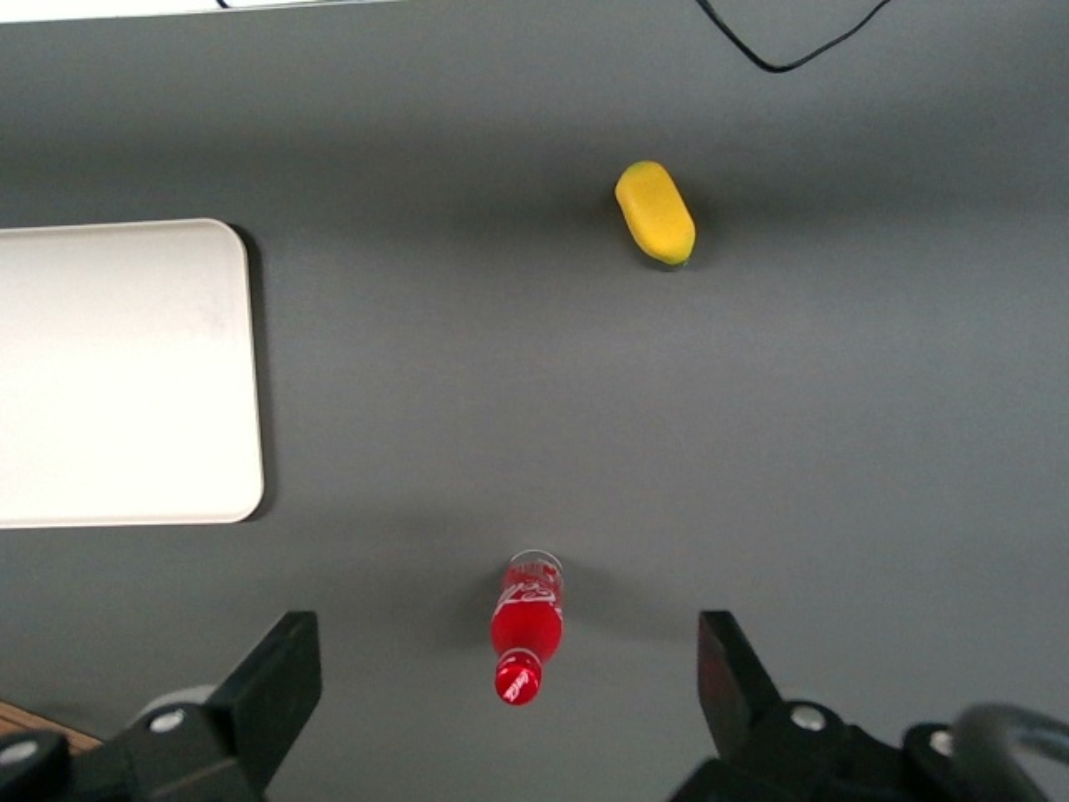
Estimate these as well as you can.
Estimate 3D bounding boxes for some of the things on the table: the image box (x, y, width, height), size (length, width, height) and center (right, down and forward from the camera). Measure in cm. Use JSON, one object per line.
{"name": "red soda bottle", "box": [491, 550, 72, 155], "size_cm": [4.7, 4.3, 18.6], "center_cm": [-0.3, 15.5, 48.2]}

